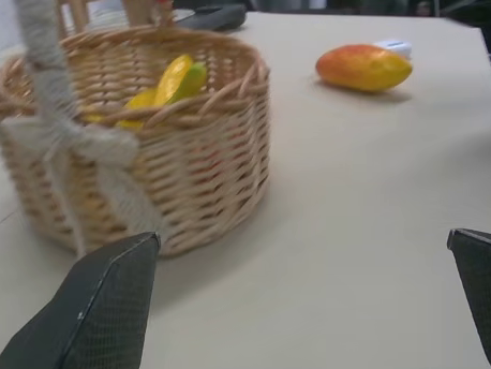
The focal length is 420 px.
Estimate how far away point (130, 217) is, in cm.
24.9
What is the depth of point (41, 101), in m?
0.197
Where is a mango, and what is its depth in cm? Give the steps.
Position in the image: (368, 68)
Edge pixels: (316, 68), (412, 68)
Apparent size = 412 - 316 = 96 px
Real size ≈ 11.3 cm
Distance from the camera = focal length × real size / apparent size = 420 × 11.3 / 96 = 49.4 cm
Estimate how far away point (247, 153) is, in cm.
28.0
